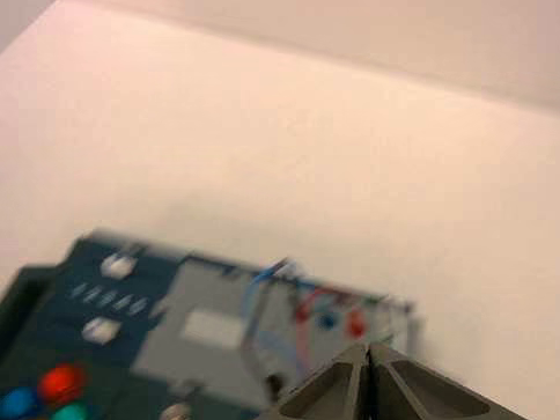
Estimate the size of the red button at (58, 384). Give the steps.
Real span ≈ 3.1 cm
Edge pixels: (39, 384), (82, 384)
Span in the image = 82 - 39 = 43 px
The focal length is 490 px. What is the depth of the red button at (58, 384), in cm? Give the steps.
Depth = focal length × real span / span in the image = 490 × 3.1 / 43 = 35.3 cm
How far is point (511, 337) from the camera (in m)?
0.45
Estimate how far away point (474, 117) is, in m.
0.56
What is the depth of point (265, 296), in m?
0.40
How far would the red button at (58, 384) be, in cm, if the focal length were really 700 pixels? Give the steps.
Depth = focal length × real span / span in the image = 700 × 3.1 / 43 = 50.5 cm
